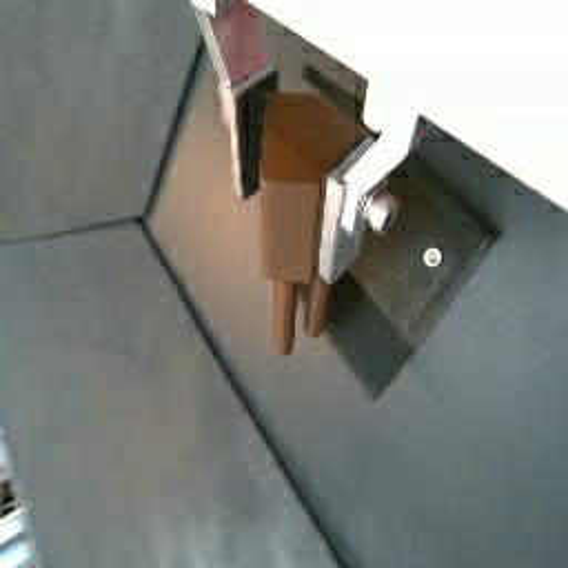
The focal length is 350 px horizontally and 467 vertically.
Which object, point 307,524 or point 21,191, has more distance to the camera? The farther one is point 21,191.
Distance of point 469,509 from the lens? 233 millimeters from the camera.
How far from the camera would you say point 58,369 is? The camera is 362 millimeters from point 58,369.
How far into the scene is point 291,176, counting from the camera? Close to 107 millimeters.
Estimate depth: point 225,382. Close to 345 millimeters.
In this picture, how far from the camera is point 185,422? It's roughly 334 millimeters from the lens.
What's the 3D distance point 307,524 to point 21,191? 412 millimeters
